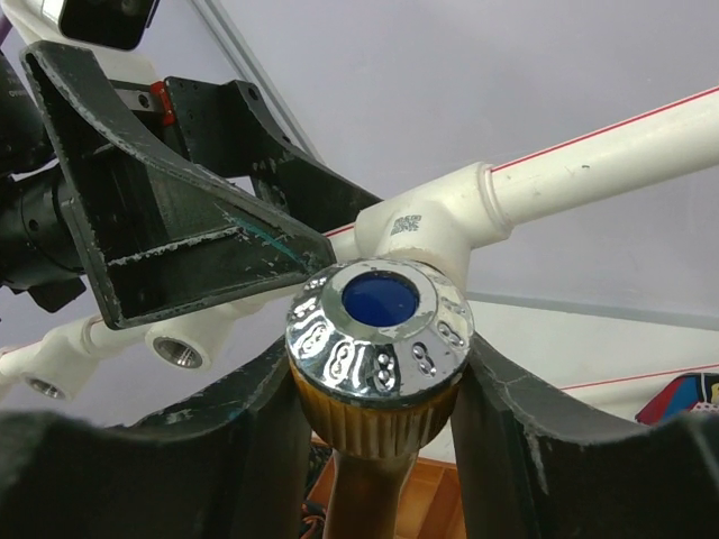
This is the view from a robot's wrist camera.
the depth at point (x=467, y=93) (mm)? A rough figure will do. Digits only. 555
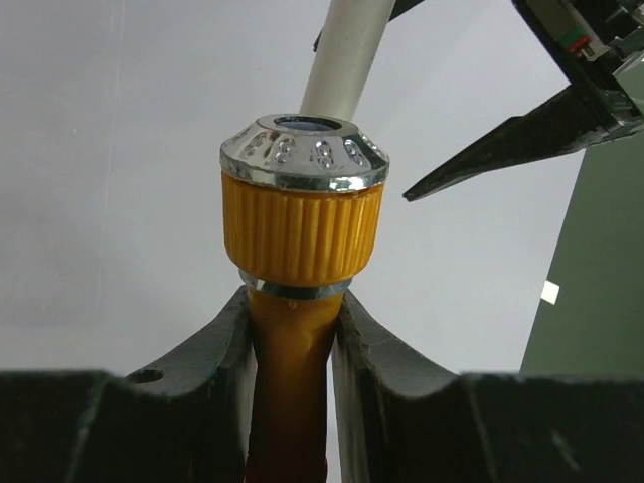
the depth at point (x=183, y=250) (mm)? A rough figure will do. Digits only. 552
